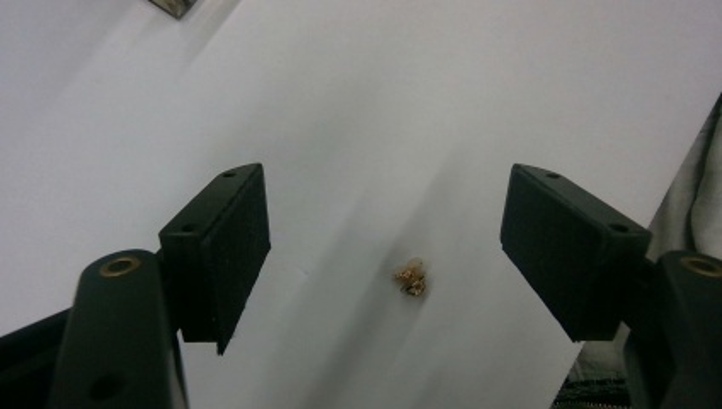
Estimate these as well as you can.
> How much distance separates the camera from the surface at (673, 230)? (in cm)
14.4cm
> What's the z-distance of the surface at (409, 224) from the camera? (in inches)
5.4in
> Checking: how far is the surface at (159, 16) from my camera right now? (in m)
0.156m
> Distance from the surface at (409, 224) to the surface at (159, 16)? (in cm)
13.7cm
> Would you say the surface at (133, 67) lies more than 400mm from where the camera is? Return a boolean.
False
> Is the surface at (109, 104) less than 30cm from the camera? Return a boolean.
True
